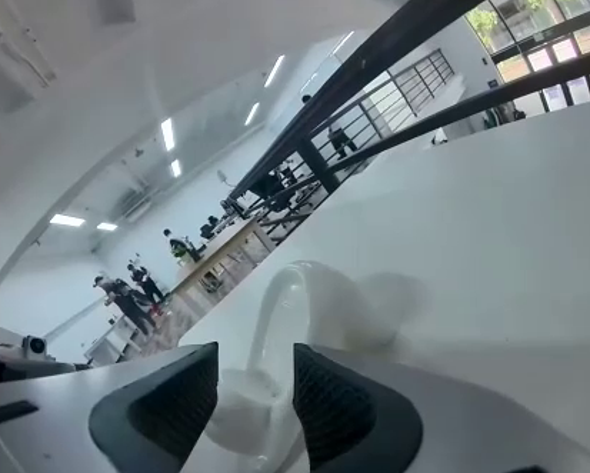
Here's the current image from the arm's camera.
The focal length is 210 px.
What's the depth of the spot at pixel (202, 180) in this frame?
about 523.5 cm
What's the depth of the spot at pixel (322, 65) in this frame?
about 489.3 cm
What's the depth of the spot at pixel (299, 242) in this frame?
about 47.5 cm
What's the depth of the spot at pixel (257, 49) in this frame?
about 241.2 cm
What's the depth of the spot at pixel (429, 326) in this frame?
about 14.6 cm
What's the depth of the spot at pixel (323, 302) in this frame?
about 13.6 cm
